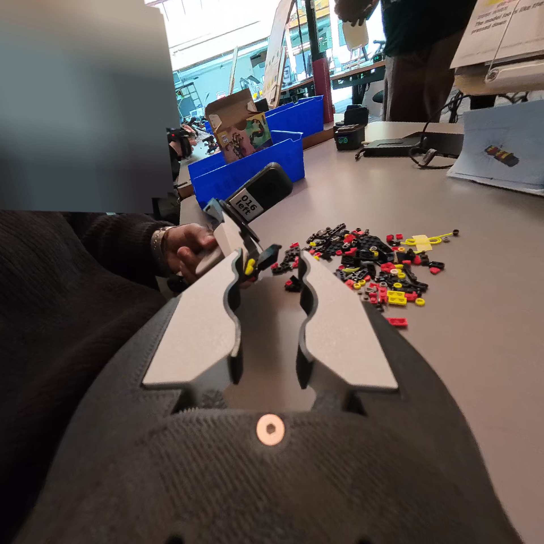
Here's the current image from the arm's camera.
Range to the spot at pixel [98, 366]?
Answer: 196 millimeters
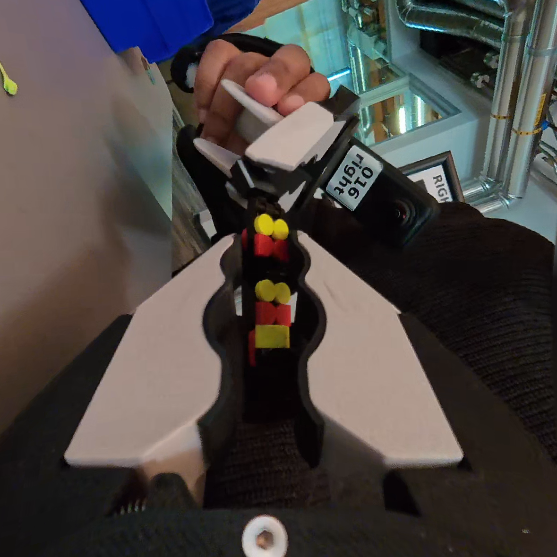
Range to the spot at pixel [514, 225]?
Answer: 361 millimeters
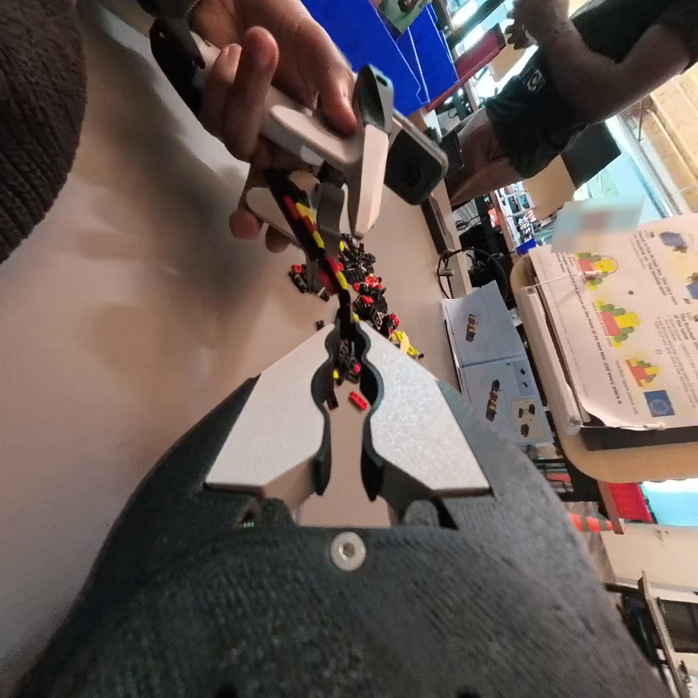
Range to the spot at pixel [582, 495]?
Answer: 1492 millimeters
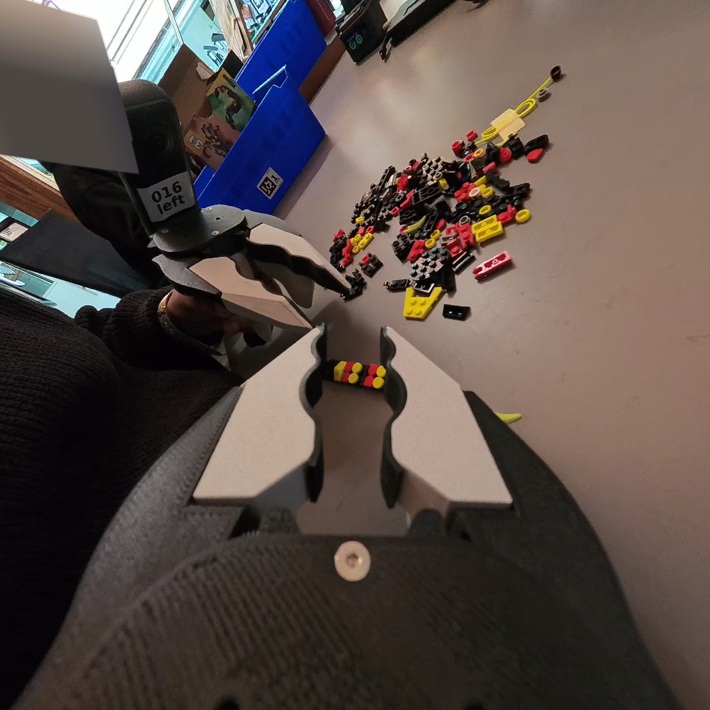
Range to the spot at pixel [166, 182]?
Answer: 217 millimeters
